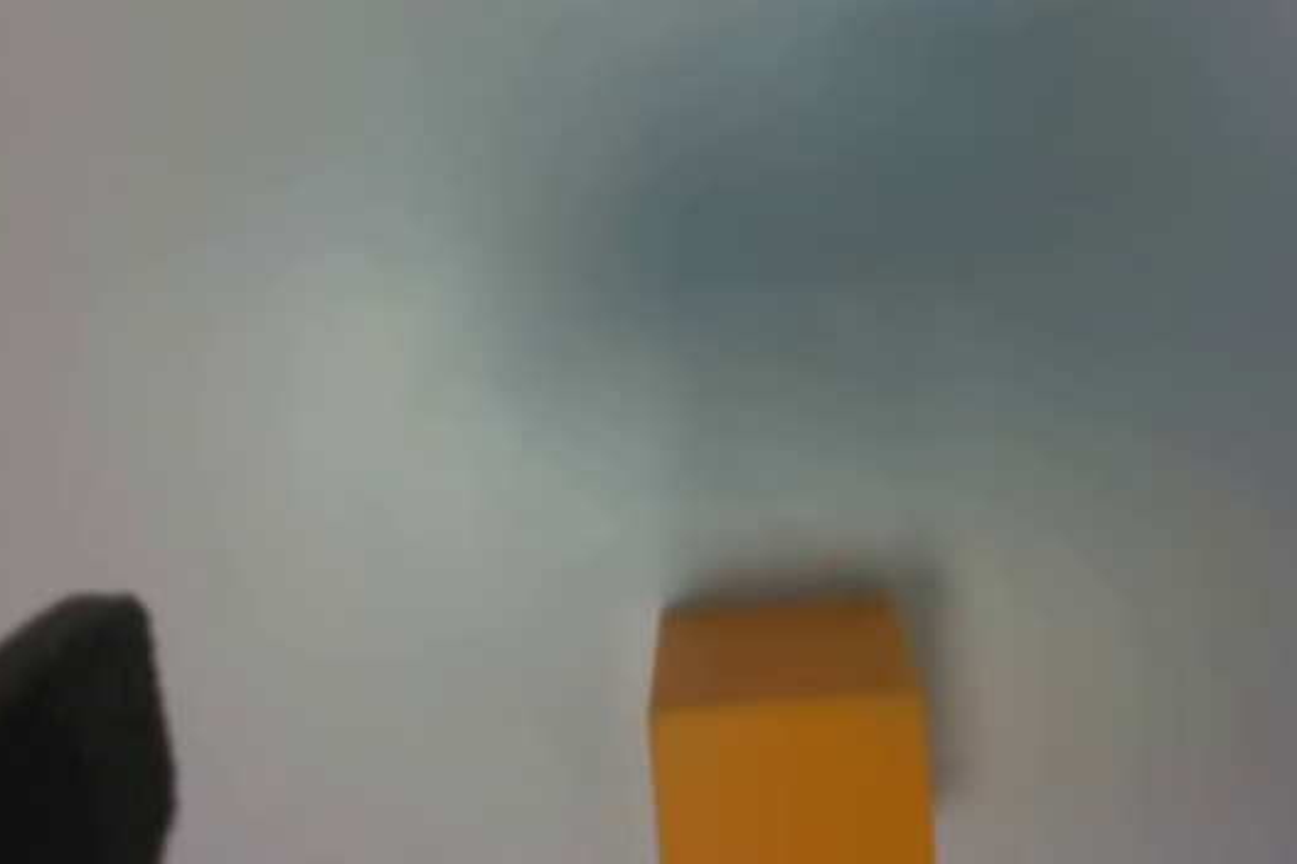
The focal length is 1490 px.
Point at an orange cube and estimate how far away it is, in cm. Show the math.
Pixel: (791, 754)
Edge pixels: (653, 746), (926, 727)
Size in pixels = √((926 − 653)² + (746 − 727)²) = 274 px
True size ≈ 3.8 cm
Depth = focal length × true size ÷ size in pixels = 1490 × 3.8 ÷ 274 = 20.7 cm
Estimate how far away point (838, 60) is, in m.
0.239
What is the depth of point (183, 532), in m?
0.244
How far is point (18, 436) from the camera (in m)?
0.243
